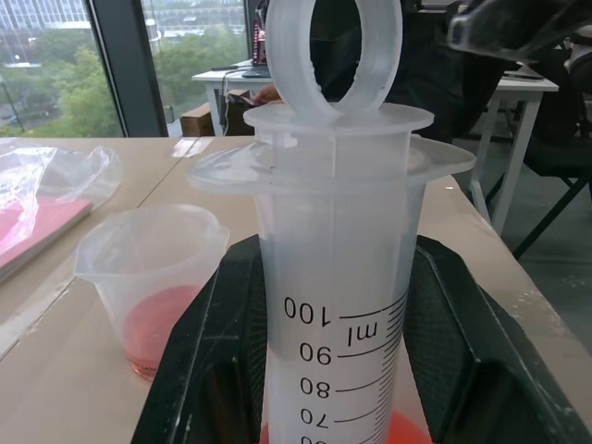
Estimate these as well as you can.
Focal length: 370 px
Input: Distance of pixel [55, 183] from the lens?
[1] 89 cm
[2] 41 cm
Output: 2
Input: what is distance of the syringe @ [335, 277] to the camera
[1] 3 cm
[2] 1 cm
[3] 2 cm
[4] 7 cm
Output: 4
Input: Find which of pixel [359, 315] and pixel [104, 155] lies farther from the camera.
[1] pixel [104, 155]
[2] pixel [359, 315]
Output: 1
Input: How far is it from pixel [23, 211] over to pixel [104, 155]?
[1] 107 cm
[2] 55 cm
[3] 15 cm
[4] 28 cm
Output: 3
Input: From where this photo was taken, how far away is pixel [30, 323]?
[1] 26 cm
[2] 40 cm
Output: 1
